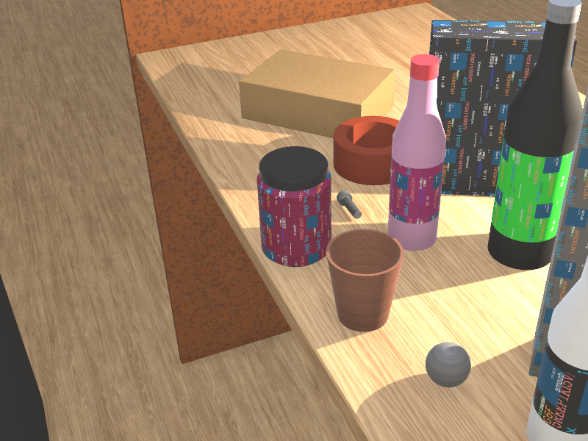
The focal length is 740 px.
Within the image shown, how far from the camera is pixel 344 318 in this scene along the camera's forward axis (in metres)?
0.782

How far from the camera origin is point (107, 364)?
6.245 ft

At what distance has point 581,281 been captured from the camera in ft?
1.853

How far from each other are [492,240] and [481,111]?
164mm

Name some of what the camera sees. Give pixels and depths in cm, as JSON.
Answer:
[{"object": "jar", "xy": [295, 206], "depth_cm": 81.8}, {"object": "ball", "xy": [447, 364], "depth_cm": 69.2}, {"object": "bolt", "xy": [348, 203], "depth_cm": 95.5}, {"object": "bottle", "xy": [538, 149], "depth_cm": 76.8}]

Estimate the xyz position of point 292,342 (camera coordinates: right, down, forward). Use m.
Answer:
(-0.003, 0.320, 1.945)

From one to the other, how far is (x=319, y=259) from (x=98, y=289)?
4.642 feet

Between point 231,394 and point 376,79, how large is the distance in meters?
0.965

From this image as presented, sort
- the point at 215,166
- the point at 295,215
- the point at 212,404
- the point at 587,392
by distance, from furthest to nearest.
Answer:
the point at 212,404 > the point at 215,166 > the point at 295,215 > the point at 587,392

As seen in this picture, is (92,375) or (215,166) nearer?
(215,166)

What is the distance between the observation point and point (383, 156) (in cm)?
99.0

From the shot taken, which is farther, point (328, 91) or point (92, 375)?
point (92, 375)

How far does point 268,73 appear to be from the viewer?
1170mm

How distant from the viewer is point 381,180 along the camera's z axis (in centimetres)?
101.0

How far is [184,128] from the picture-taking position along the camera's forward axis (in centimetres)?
116.7

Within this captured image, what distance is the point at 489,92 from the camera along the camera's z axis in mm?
900

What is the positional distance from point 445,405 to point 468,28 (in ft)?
1.477

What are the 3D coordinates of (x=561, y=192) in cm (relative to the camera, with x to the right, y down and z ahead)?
(28.9, -3.0, 80.5)
